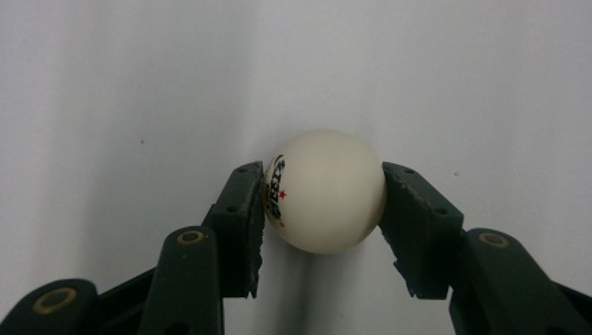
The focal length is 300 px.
estimated width of the ball - 0.033 m
